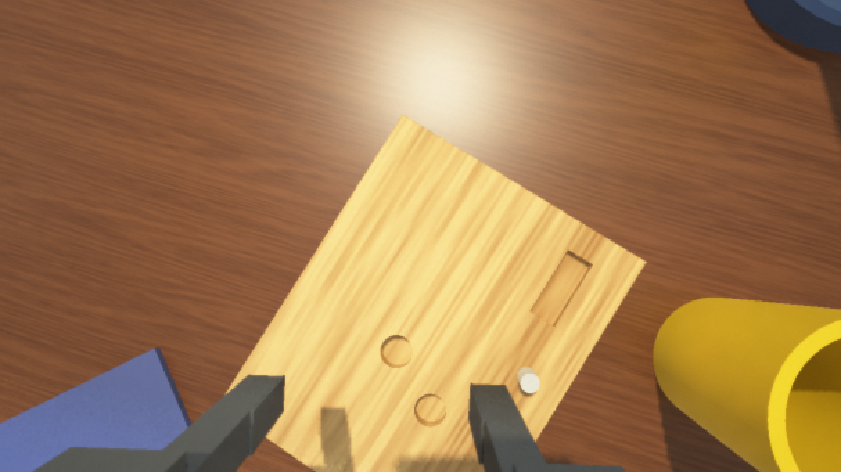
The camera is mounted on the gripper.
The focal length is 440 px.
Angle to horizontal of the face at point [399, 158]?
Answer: About 0°.
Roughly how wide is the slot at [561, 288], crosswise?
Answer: About 1.2 cm.
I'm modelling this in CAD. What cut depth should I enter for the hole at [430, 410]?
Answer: About 0.6 cm.
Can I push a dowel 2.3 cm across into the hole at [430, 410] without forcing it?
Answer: No.
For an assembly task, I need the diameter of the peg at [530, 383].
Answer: About 0.8 cm.
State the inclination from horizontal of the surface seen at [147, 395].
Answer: About 0°.
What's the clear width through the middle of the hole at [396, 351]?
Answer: About 1.4 cm.
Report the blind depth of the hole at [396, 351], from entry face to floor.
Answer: About 0.6 cm.
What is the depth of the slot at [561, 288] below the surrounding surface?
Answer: About 0.4 cm.
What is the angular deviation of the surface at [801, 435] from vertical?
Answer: About 2°.
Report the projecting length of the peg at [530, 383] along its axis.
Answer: About 1.0 cm.
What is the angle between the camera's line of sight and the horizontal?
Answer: About 84°.
